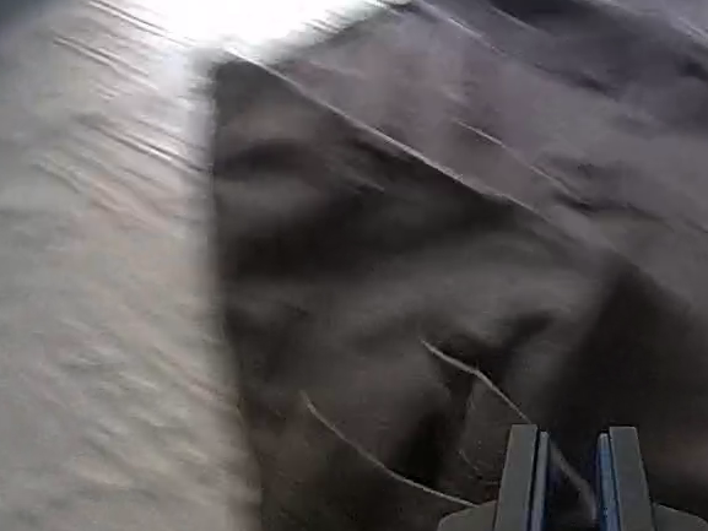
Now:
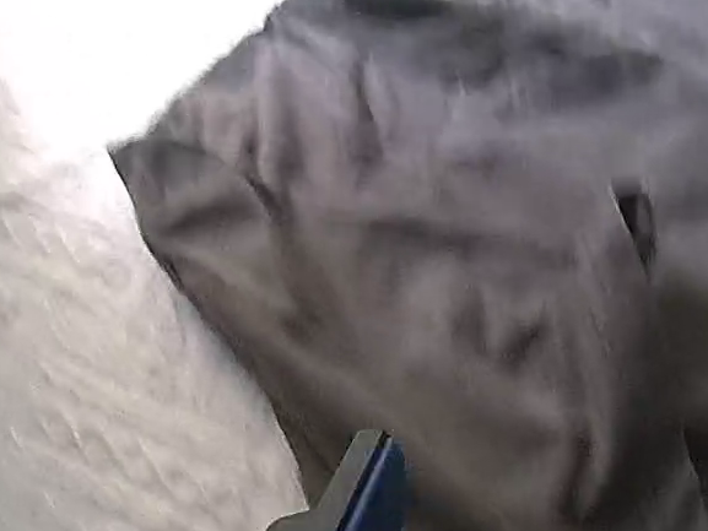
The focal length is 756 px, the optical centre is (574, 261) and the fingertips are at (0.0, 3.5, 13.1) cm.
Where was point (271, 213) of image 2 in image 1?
[359, 181]
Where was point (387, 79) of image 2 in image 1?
[512, 70]
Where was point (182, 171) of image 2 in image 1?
[276, 121]
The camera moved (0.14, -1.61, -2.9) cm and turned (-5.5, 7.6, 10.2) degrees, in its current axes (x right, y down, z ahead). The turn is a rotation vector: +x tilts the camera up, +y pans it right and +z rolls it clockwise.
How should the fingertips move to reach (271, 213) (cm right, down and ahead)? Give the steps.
In image 1: (359, 181)
Lens distortion: significant, but it mostly cancels in the depth
Without the rotation = (359, 181) rotated by (5.5, -7.6, -10.2) degrees = (224, 152)
Shift in y = 152 - 213 = -61 px
Pixels from centre = 152 - 261 = -109 px
Depth = (focal length * move down - pixels from centre * move ahead) / shift = (756 * (-1.61) - (-109) * (-2.9)) / (-61) = (-1217.16 - 316.1) / (-61) = -1533.26 / (-61) = 25.1 cm
Right of the camera ~ -10.7 cm
Down from the camera ~ -1.7 cm
Offset = (right, down, depth) - fingertips = (-10.7, -1.7, 25.1) - (0.0, 3.5, 13.1) = (-10.7, -5.2, 12.0) cm
Would the fingertips close on that exact spot? no
